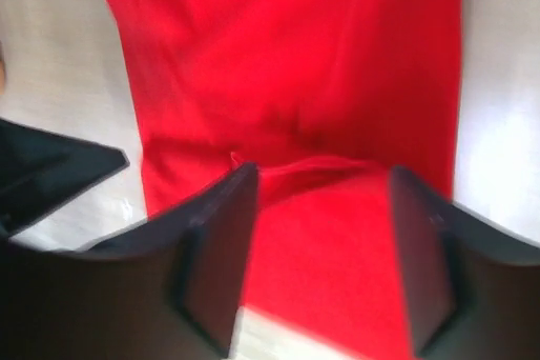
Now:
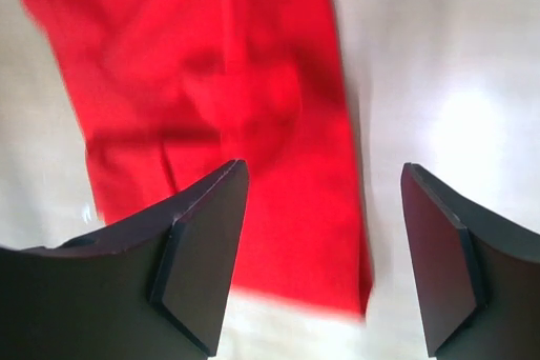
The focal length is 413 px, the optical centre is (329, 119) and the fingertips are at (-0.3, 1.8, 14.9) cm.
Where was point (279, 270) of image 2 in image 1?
[340, 309]
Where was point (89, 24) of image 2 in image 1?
[171, 21]
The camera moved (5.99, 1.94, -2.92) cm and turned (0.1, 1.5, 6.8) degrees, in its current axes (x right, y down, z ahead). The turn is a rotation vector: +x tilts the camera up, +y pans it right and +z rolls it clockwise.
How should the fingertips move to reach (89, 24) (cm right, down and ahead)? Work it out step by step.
Match in image 1: (171, 21)
Lens distortion: small
With the camera's turn undone = (171, 21) rotated by (-0.1, -1.5, -6.8) degrees = (148, 41)
Shift in x = 148 - 89 = 59 px
Pixels from centre = 148 - 329 = -181 px
Depth = (focal length * move right - pixels from centre * move ahead) / shift = (413 * 5.99 - (-181) * (-2.92)) / 59 = (2473.87 - 528.52) / 59 = 1945.35 / 59 = 33.0 cm
Right of the camera: about -19.4 cm
Down from the camera: about -7.6 cm
From the fingertips = (right, down, depth) - fingertips = (-19.4, -7.6, 33.0) - (-0.3, 1.8, 14.9) = (-19.1, -9.4, 18.1) cm
Is that point where the fingertips would close? no
